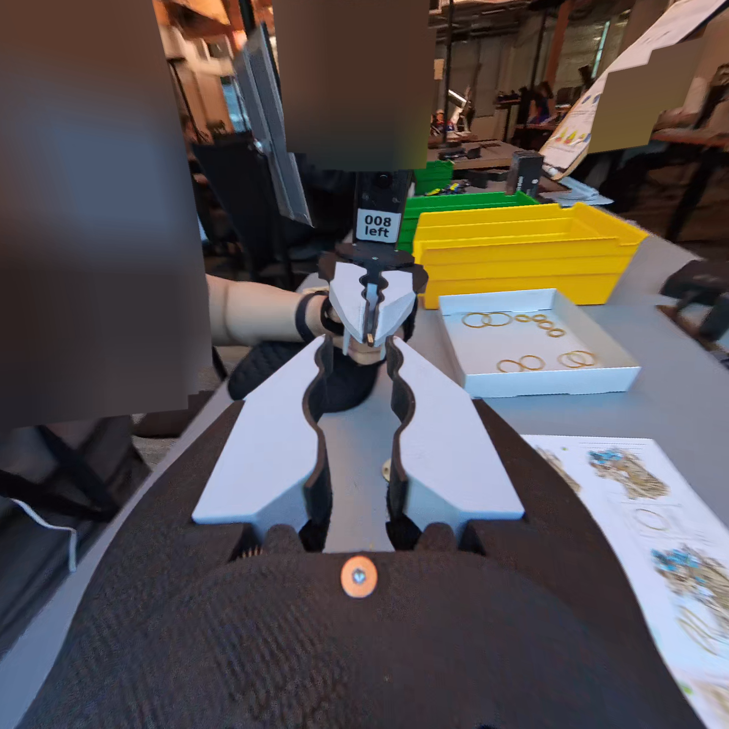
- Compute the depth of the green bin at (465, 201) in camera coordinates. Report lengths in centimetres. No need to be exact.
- 77 centimetres.
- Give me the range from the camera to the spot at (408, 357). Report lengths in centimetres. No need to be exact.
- Approximately 11 centimetres.
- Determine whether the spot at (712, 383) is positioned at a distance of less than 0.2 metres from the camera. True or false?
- False
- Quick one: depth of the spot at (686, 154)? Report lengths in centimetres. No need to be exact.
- It's about 227 centimetres away.
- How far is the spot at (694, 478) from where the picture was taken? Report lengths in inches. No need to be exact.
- Roughly 10 inches.
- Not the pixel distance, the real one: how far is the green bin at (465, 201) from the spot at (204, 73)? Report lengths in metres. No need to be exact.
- It comes to 6.61 metres.
